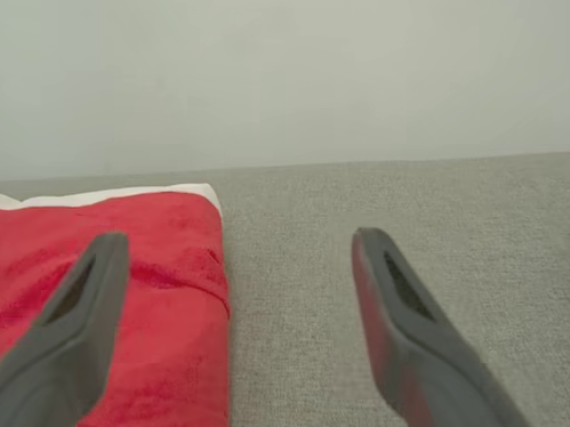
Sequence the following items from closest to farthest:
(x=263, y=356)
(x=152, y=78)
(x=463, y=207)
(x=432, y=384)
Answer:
(x=432, y=384) → (x=263, y=356) → (x=463, y=207) → (x=152, y=78)

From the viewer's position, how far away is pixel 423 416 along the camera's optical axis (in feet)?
0.249

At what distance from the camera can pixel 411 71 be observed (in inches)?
23.12

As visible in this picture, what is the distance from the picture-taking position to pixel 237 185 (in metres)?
0.426

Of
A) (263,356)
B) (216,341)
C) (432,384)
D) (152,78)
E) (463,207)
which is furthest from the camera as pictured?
(152,78)

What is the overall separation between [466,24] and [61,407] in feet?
1.876

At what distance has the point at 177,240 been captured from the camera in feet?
0.875

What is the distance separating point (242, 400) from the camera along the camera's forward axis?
240mm

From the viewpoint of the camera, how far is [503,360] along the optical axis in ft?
0.828

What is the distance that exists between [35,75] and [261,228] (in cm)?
39.8

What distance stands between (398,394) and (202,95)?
56.1 cm

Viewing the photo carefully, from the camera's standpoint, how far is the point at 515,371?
246mm

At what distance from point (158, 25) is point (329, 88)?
0.625ft

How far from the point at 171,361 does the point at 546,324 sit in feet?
0.588

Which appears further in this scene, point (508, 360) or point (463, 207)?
point (463, 207)

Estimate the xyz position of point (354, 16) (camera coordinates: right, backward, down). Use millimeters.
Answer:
(69, -564, -197)

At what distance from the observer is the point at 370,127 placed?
0.618m

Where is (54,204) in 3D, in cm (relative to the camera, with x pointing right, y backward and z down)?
(-12.7, -30.2, -0.5)

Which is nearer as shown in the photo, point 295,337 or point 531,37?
point 295,337

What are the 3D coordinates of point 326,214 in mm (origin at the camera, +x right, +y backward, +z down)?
(27, -373, 0)

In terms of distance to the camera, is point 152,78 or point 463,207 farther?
point 152,78

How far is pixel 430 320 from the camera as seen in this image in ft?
0.286

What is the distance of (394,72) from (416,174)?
20.1 cm
